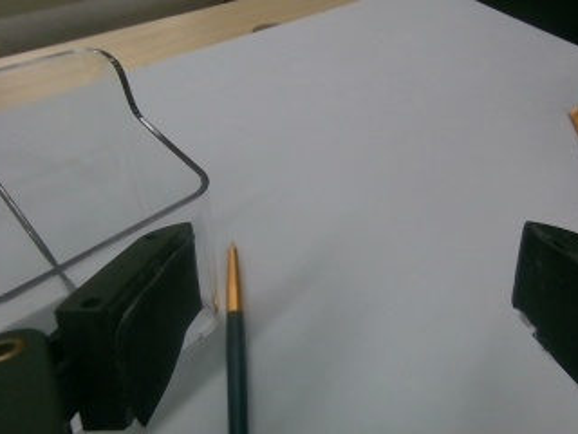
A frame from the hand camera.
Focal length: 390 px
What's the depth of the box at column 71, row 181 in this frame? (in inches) 6 in
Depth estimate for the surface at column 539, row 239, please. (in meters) 0.07 m
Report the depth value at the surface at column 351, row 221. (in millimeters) 221 mm
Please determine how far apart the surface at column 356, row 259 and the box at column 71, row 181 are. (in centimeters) 13 cm
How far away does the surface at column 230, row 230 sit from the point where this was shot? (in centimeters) 21 cm
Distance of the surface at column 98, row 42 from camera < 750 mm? Yes
